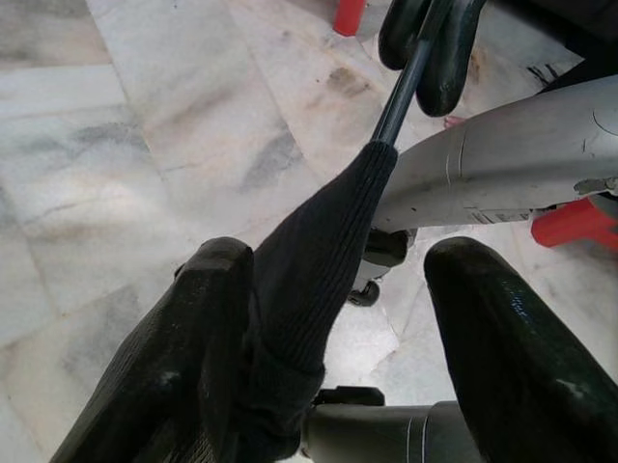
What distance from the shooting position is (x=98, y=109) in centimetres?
85.6

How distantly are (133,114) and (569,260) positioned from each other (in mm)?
1166

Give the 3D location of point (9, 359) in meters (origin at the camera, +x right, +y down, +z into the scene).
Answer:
(-0.528, 0.228, 0.676)

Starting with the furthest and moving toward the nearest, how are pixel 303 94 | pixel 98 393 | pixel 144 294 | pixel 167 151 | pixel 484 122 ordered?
1. pixel 303 94
2. pixel 167 151
3. pixel 144 294
4. pixel 484 122
5. pixel 98 393

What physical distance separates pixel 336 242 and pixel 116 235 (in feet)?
2.583

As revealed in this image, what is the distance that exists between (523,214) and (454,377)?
299 millimetres

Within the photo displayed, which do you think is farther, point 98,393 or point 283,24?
point 283,24

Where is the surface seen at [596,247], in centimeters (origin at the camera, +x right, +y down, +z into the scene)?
(80.5, 5.1, 108.5)

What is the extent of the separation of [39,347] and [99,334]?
100mm

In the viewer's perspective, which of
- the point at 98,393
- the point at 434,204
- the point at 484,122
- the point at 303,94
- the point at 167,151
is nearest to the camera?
the point at 98,393

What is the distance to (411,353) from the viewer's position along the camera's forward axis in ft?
2.796

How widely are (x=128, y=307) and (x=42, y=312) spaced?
14.7 centimetres

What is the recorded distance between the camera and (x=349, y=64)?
1.077m

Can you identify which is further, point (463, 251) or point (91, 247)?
point (91, 247)

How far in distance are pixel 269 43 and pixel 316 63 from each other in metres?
0.133

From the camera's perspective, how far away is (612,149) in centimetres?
25.5

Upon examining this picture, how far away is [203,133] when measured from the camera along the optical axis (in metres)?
0.895

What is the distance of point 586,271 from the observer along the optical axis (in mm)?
1046

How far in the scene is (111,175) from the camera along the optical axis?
0.814 metres

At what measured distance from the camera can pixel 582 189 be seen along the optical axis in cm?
27.7

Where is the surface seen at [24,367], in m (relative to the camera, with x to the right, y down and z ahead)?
(-0.502, 0.243, 0.676)

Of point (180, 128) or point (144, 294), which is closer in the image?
point (144, 294)

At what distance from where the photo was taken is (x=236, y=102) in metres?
0.946
